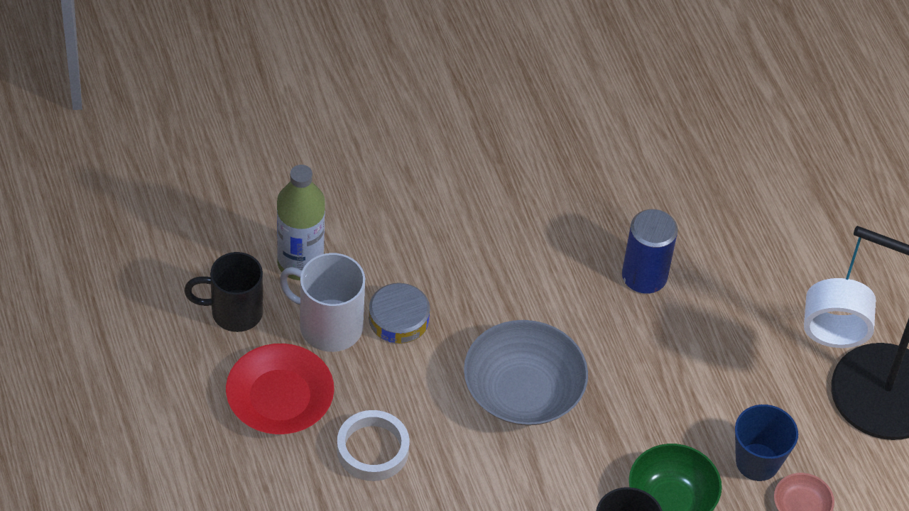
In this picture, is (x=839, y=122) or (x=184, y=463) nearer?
(x=184, y=463)

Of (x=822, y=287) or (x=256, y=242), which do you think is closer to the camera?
(x=822, y=287)

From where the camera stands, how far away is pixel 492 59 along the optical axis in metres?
3.83

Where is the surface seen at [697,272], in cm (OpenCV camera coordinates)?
(34.9, 2.5, 361.4)

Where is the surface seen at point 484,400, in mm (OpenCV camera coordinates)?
(41, 199, 3446)

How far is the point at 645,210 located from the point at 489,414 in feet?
1.19

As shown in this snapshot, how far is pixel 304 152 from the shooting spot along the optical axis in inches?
145.76

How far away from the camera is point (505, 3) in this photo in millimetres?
3894

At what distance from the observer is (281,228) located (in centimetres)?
349.0

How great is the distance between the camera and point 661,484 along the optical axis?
3400 mm

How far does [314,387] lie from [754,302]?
0.65 metres

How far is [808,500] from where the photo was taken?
3.40 metres

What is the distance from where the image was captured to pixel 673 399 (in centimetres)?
348.5

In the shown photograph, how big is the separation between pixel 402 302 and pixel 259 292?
0.20 m

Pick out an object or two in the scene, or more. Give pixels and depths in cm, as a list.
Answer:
- plate (280, 388): 345.6 cm

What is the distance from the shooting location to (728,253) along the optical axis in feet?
11.94

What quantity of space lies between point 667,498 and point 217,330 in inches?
26.28

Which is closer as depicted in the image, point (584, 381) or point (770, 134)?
point (584, 381)
